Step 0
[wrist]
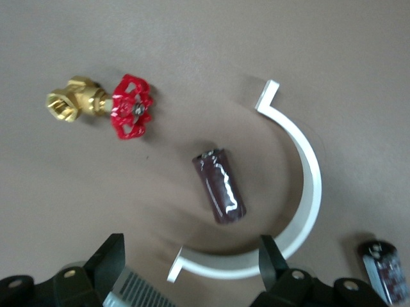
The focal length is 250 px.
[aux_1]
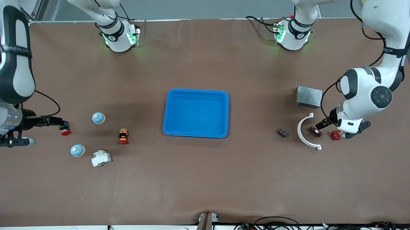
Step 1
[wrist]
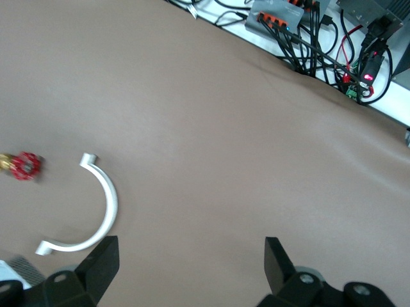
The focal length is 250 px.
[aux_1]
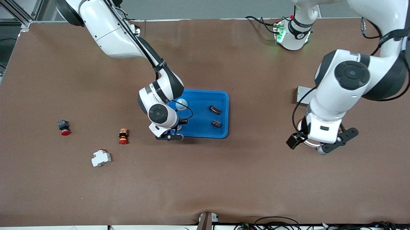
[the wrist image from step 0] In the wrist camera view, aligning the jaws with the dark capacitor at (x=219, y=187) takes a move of 0.8 in right and 1.2 in up.
